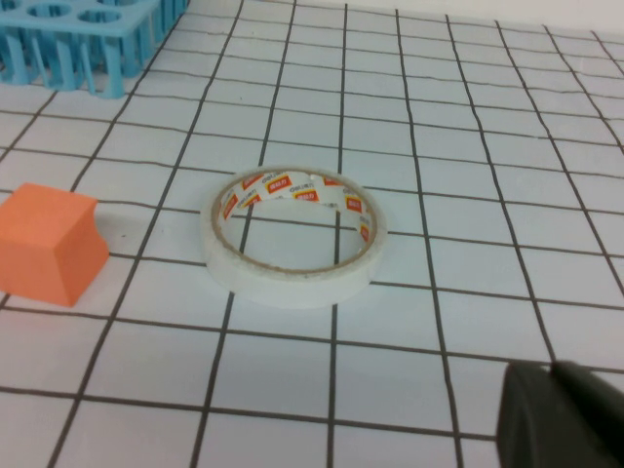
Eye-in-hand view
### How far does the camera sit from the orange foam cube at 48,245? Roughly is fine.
237 mm

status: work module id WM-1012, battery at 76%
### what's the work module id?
WM-1012

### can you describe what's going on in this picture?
a roll of white tape sits on a white surface with a black grid of lines. there's an orange block on the left and part of a blue plastic item with openings in the top left corner. something dark pokes into the bottom right corner, probably part of the gripper.

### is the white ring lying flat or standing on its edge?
lying flat

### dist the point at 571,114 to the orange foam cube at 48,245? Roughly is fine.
372 mm

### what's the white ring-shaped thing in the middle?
it's a roll of tape with a red and yellow printed pattern inside the core.

